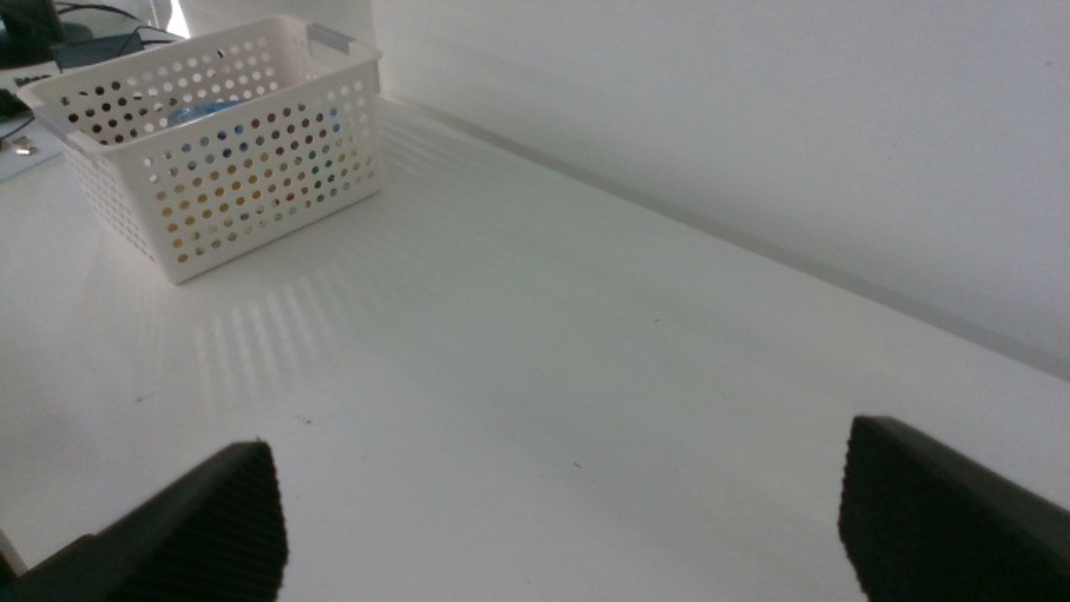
Q1. Judging by the image, how wide do you think the dustbin seen at 234,159 is, in cm? Tell me briefly.
A1. Around 25.9 centimetres across.

Q2. Guess how far the dustbin seen at 234,159 is from the lens. [cm] Tell me briefly.
A2. 63.7 centimetres from the camera.

